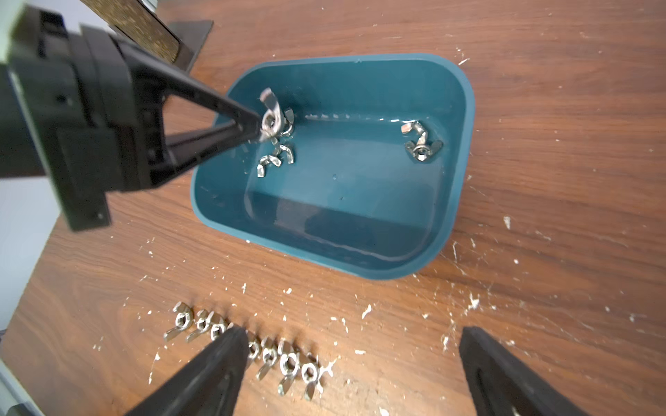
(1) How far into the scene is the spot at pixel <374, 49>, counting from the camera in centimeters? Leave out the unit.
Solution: 29.4
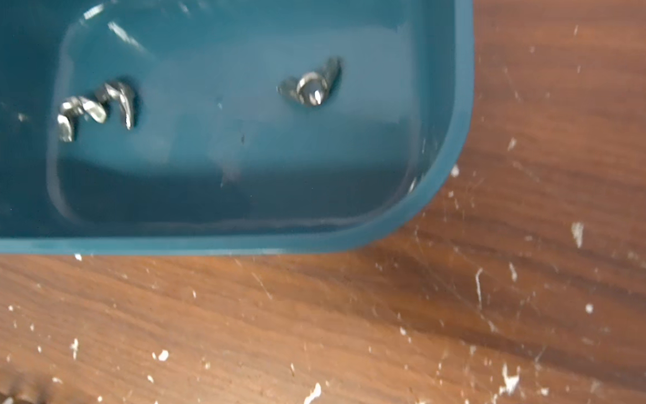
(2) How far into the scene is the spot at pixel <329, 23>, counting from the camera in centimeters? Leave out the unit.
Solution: 20.8
